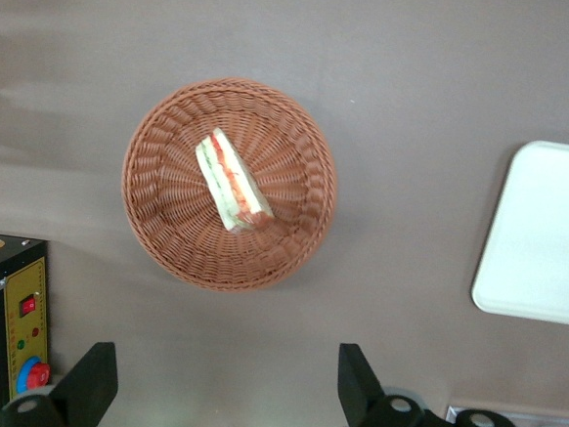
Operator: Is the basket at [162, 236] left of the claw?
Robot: yes
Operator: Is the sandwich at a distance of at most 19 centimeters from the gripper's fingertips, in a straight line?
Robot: no
